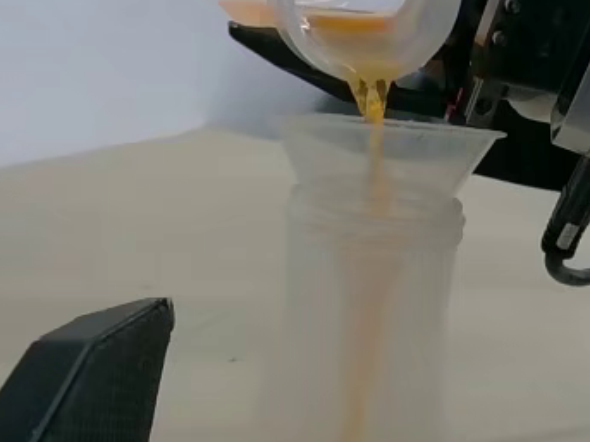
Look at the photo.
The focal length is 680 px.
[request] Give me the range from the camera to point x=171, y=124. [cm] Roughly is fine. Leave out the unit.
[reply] 82
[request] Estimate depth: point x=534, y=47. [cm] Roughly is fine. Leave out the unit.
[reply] 18
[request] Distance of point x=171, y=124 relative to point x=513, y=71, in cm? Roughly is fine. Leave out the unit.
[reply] 67
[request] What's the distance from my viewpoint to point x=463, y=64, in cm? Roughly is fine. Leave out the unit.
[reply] 20
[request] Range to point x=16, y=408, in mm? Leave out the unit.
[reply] 66
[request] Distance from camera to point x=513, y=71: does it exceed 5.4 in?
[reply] Yes.
